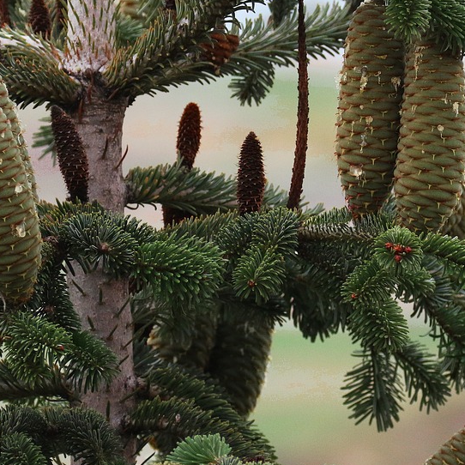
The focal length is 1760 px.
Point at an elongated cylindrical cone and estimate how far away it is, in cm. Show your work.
Pixel: (369, 110)
Endpoints: (363, 215), (374, 3)
Span in pixels = sqrt((374 - 363)**2 + (215 - 3)**2) = 212 px
Actual span ~ 13.8 cm
Depth = focal length * actual span / span in pixels = 1760 * 13.8 / 212 = 114.6 cm
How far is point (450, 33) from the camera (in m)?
1.100
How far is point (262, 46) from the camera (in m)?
1.356
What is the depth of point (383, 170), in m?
1.142
